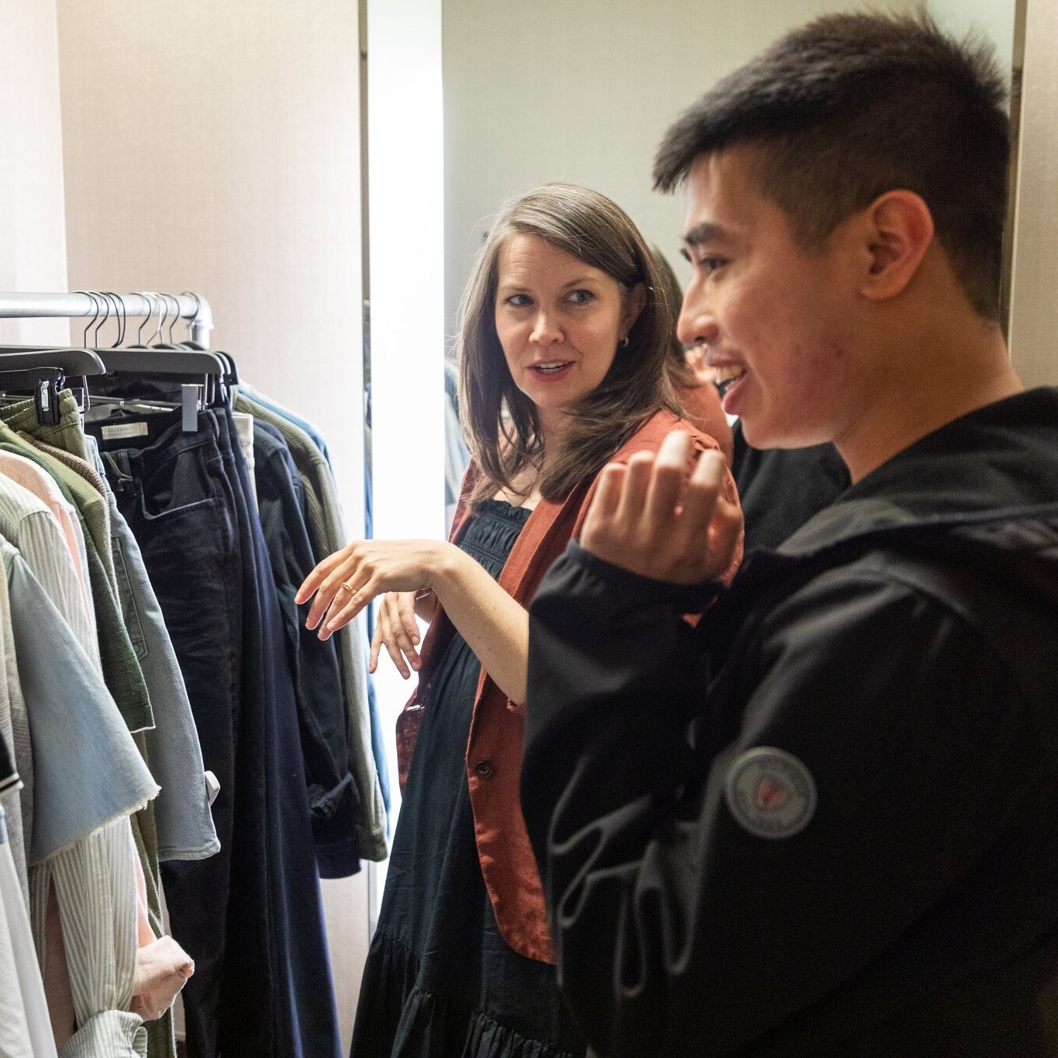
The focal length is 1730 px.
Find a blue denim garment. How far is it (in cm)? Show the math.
Pixel: (164, 703)
Endpoints: (91, 436), (196, 858)
Size in the image = sqrt((196 - 91)^2 + (858 - 436)^2) = 435 px
Real size ≈ 46.4 cm
Distance = focal length * real size / size in the image = 1730 * 46.4 / 435 = 184.5 cm
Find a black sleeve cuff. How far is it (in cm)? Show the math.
Pixel: (635, 584)
Endpoints: (556, 563), (709, 603)
Size in the image = sqrt((709 - 556)^2 + (603 - 563)^2) = 158 px
Real size ≈ 10.8 cm
Distance = focal length * real size / size in the image = 1730 * 10.8 / 158 = 118.3 cm
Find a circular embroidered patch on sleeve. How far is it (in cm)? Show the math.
Pixel: (770, 793)
Endpoints: (738, 756), (802, 829)
Size in the image = sqrt((802 - 738)^2 + (829 - 756)^2) = 97 px
Real size ≈ 6.3 cm
Distance = focal length * real size / size in the image = 1730 * 6.3 / 97 = 112.4 cm
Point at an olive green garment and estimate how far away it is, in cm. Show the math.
Pixel: (349, 635)
Endpoints: (286, 419), (384, 857)
Size in the image = sqrt((384 - 286)^2 + (857 - 419)^2) = 449 px
Real size ≈ 55.8 cm
Distance = focal length * real size / size in the image = 1730 * 55.8 / 449 = 215.0 cm
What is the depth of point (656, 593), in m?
1.18
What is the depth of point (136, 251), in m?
2.64
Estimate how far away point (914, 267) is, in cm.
116.7
